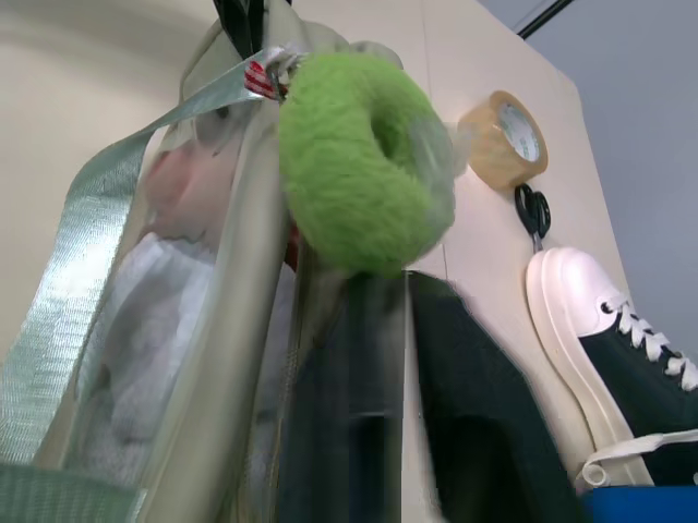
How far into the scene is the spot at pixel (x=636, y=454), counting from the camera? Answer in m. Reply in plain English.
The distance between the lens and the spot at pixel (x=636, y=454) is 0.372 m.

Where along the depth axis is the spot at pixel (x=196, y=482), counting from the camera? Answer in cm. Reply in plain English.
The distance between the lens and the spot at pixel (x=196, y=482) is 7.2 cm.

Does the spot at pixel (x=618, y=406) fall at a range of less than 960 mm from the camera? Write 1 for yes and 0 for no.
1

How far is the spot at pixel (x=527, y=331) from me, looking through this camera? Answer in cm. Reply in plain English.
The camera is separated from the spot at pixel (x=527, y=331) by 42.6 cm.

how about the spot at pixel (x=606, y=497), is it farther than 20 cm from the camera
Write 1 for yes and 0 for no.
1

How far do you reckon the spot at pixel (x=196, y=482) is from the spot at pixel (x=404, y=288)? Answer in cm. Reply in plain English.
The actual distance between the spot at pixel (x=196, y=482) and the spot at pixel (x=404, y=288) is close to 4.9 cm.

